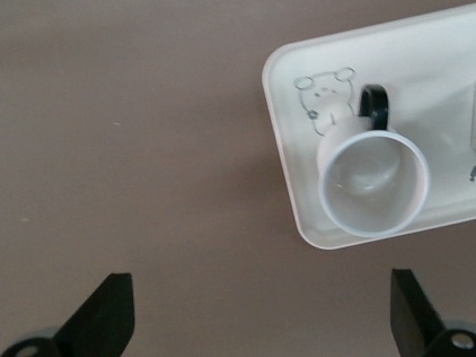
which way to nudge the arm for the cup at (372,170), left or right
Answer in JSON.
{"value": "right"}

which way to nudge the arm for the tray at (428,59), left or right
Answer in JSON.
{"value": "right"}

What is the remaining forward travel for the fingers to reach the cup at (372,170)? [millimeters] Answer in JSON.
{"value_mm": 290}

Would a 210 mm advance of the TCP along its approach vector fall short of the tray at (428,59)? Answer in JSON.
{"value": true}

